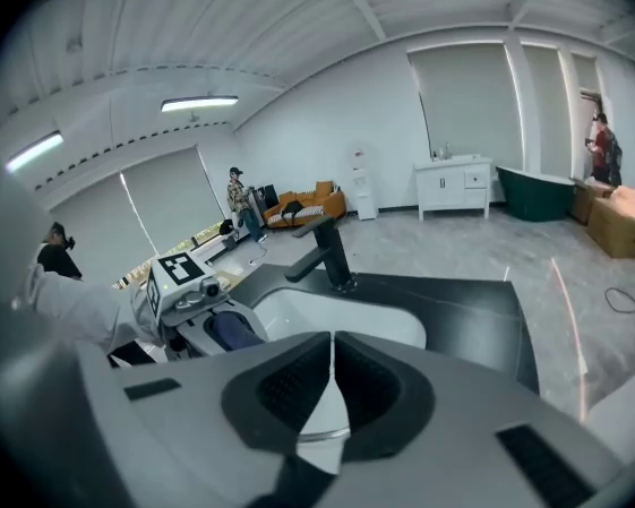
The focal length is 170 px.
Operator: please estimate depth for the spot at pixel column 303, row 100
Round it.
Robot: ~243 centimetres
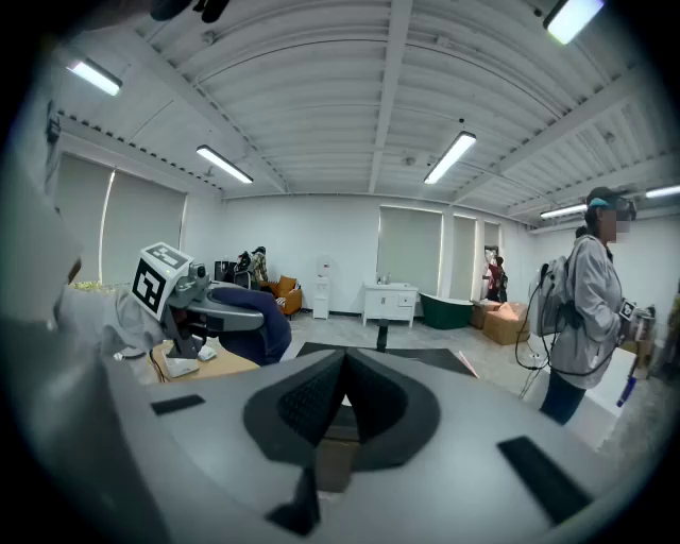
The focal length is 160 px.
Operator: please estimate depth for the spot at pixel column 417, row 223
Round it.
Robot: ~336 centimetres
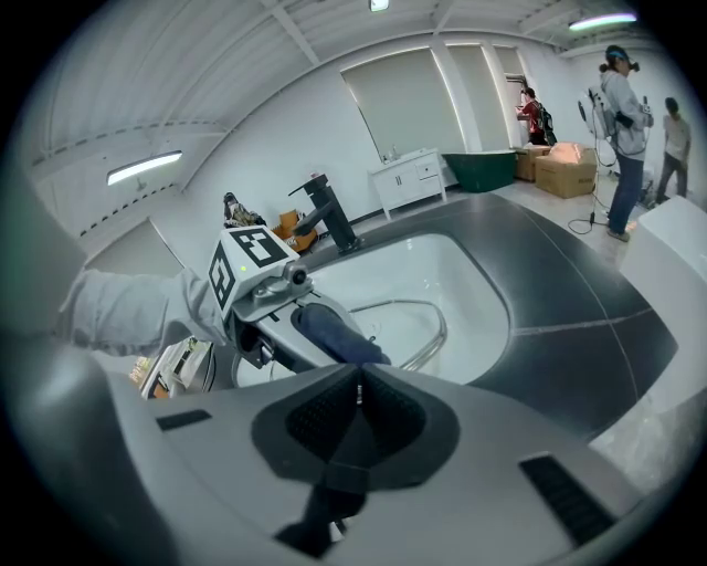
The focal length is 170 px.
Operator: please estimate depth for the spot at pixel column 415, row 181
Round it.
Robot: ~210 centimetres
